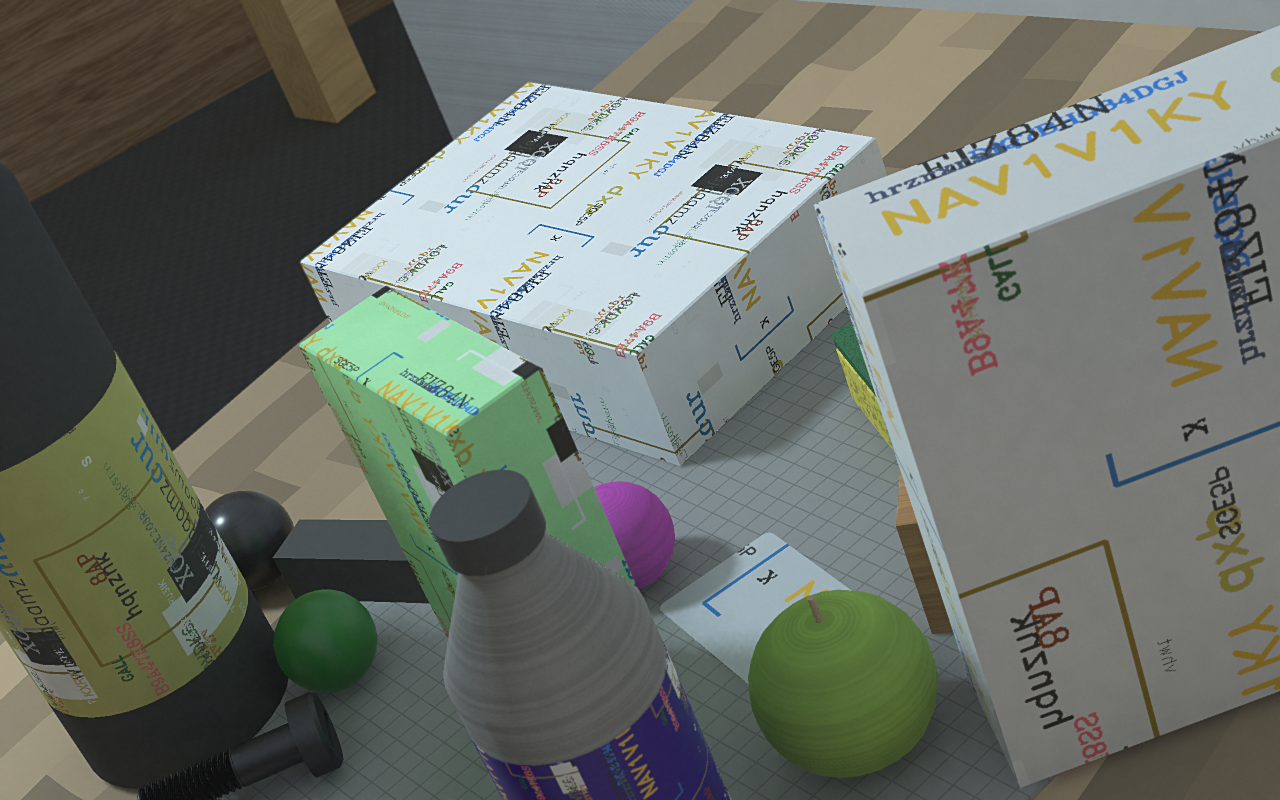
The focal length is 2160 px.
Set the gripper width for the ball near x=325, y=641: how wide is it? Use mm. Roughly is fine. Approx. 39 mm.
which is deeper the bottle near x=559, y=661 or the bolt near x=259, y=756 The bolt.
Could you estimate how far the box near x=617, y=253 is from the camera? Use mm. Roughly is fine. Approx. 922 mm.
